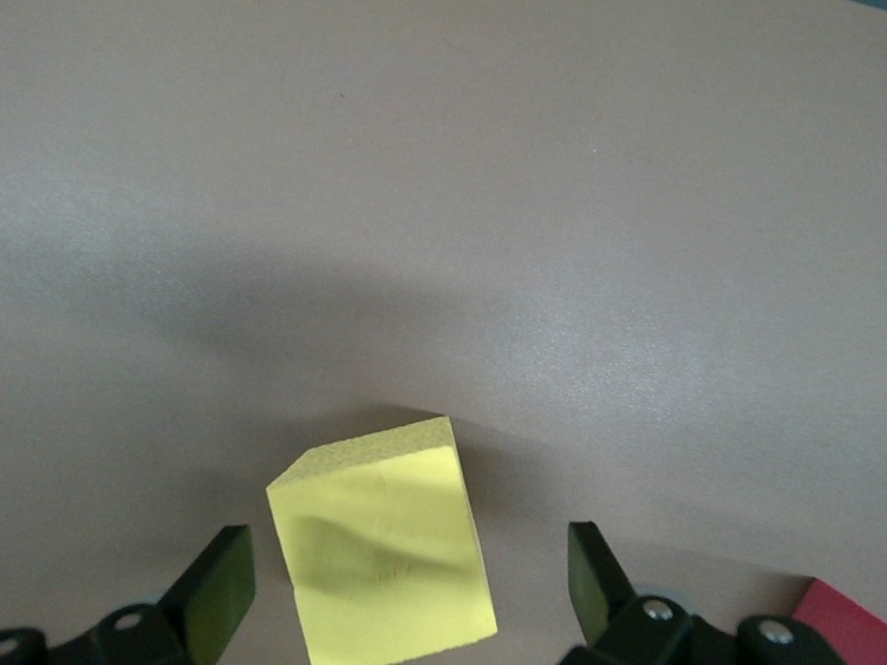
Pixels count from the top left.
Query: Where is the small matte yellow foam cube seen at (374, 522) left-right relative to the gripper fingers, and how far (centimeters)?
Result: left by 1.1
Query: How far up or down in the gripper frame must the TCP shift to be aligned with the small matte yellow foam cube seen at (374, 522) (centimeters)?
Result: up by 0.2
